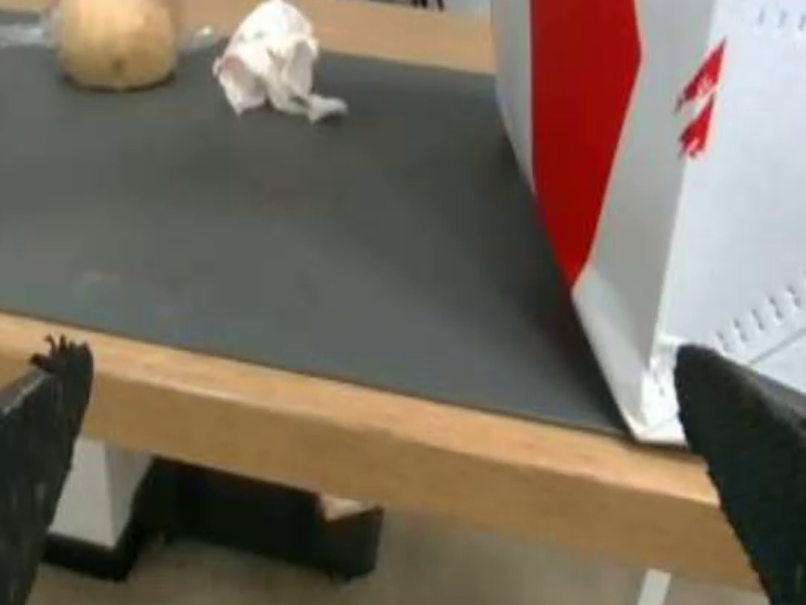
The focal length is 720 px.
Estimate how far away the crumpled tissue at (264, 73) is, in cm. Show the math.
Physical size ~ 6.4 cm
Opposite edges: (222, 92), (318, 50)
Apparent size = sqrt((318 - 222)**2 + (92 - 50)**2) = 105 px
Distance from the camera = focal length * physical size / apparent size = 720 * 6.4 / 105 = 43.9 cm
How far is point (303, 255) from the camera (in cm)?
31.9
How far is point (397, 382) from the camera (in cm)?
25.2
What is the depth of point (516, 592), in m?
1.31
